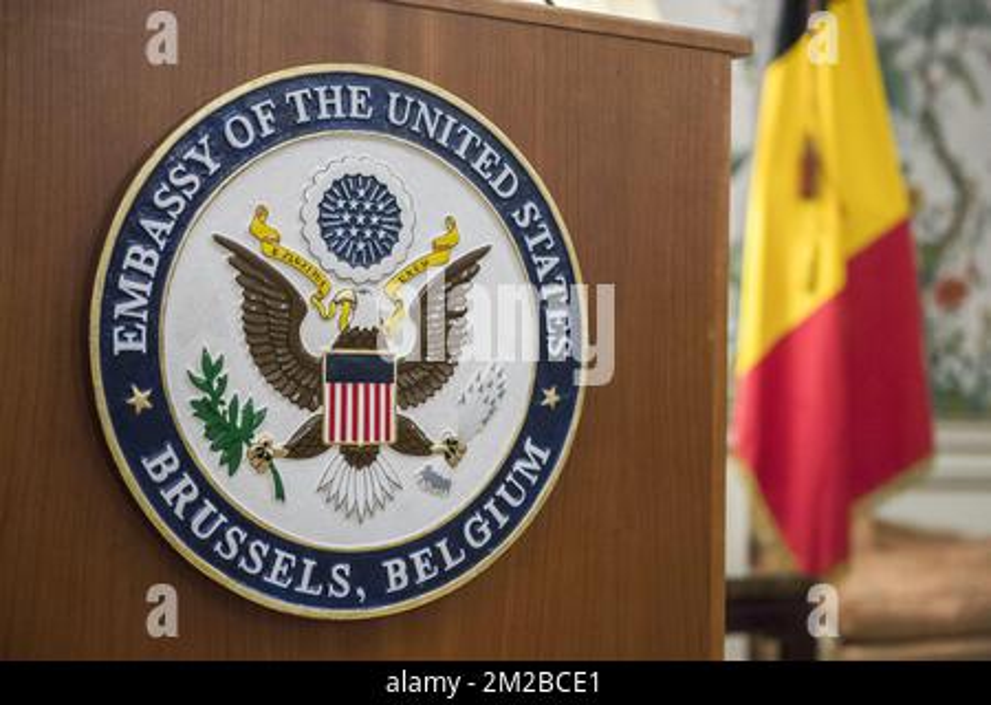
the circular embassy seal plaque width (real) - 1.2 feet
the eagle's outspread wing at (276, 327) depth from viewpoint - 4.3 feet
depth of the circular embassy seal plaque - 4.4 feet
